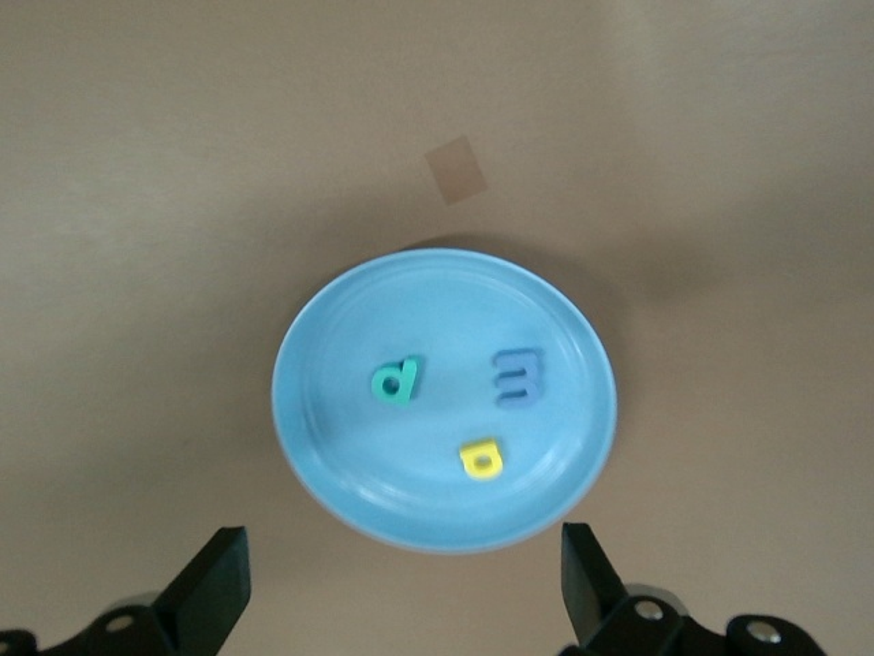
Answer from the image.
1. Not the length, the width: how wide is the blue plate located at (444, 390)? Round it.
Roughly 20 cm.
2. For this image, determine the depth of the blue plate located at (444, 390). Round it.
The depth is 32 cm.
